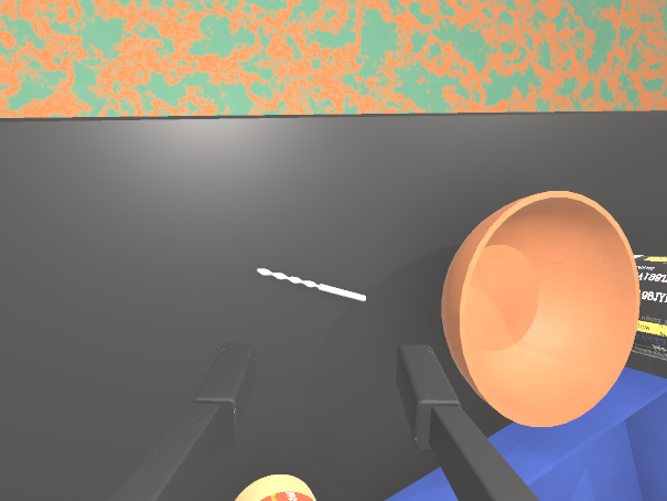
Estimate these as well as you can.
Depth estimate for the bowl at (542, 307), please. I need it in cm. Estimated at 25.2 cm.
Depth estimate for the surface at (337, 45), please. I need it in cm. Estimated at 114.1 cm.
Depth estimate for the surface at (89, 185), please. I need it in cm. Estimated at 17.2 cm.
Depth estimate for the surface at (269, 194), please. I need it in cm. Estimated at 19.9 cm.
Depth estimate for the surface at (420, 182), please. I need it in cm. Estimated at 22.8 cm.
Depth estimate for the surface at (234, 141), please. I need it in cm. Estimated at 19.2 cm.
